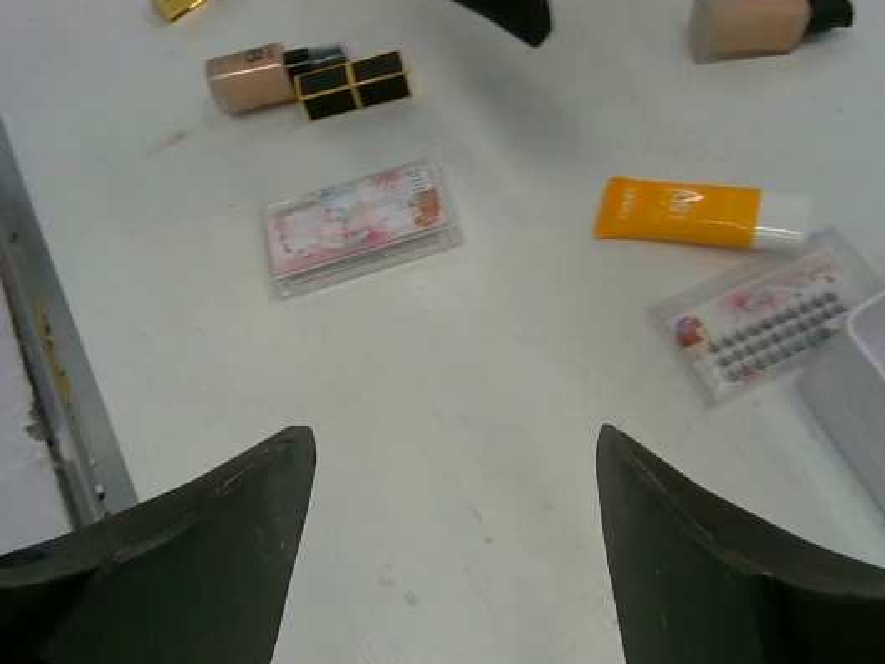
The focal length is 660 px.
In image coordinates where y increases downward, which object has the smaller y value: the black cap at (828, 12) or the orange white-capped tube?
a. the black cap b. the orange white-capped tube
a
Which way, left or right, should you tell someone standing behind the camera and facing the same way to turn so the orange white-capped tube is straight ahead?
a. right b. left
a
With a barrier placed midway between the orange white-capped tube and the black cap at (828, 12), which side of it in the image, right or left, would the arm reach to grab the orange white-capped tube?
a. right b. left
b
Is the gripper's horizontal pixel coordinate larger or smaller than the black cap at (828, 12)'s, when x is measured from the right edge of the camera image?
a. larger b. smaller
a
